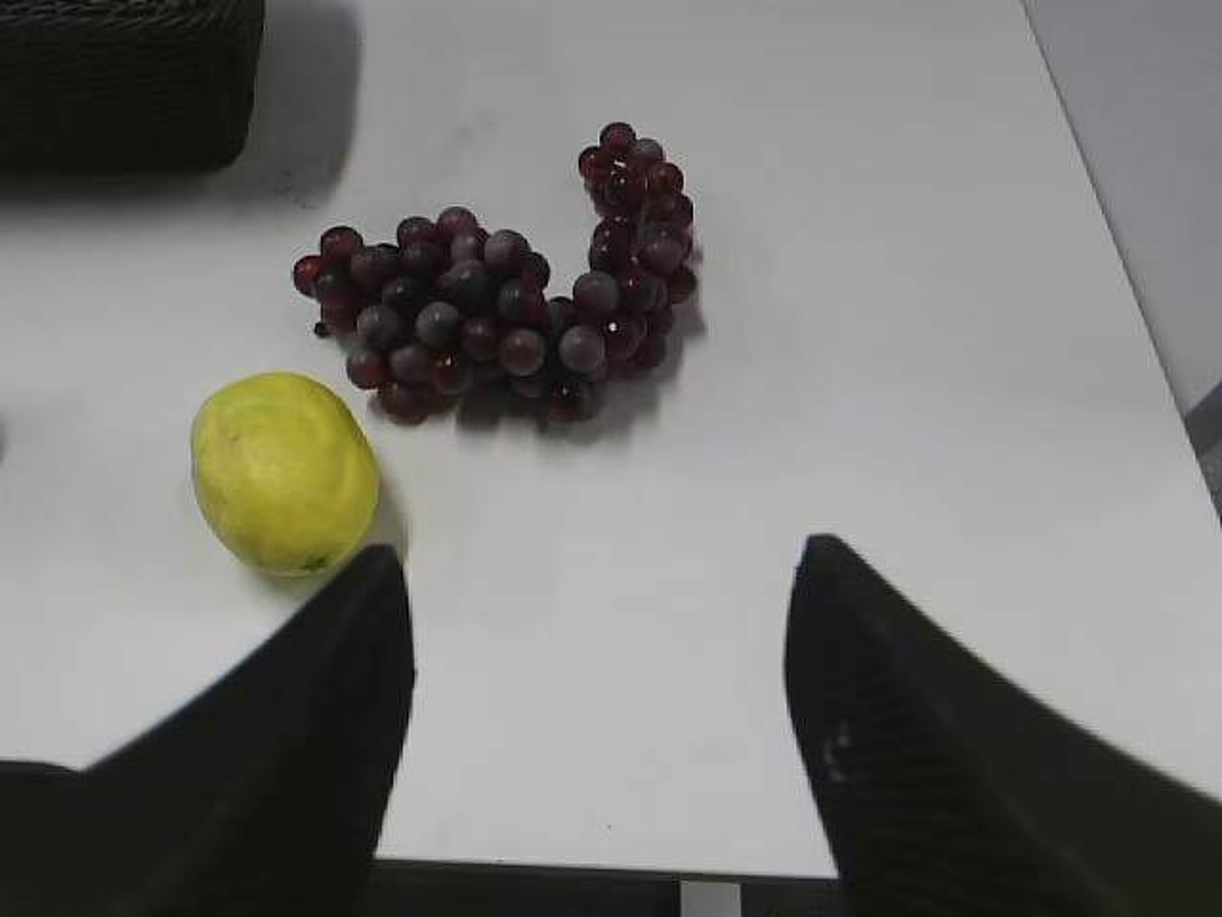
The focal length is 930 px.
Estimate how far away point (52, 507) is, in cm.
37.0
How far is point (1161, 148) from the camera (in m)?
0.477
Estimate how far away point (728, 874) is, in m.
0.297
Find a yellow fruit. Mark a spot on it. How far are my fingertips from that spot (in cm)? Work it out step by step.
Where the fingertips would meet: pixel (606, 620), depth ≈ 12.1 cm
Yellow fruit: pixel (283, 472), depth ≈ 31.7 cm
Ahead = object depth − fingertip depth = 31.7 − 12.1 = 19.6 cm
Right of the fingertips ≈ -11.1 cm
Down from the fingertips ≈ -0.9 cm
Straight-line distance = √(ahead² + right² + down²) = √(19.6² + (-11.1)² + (-0.9)²) = 22.5 cm
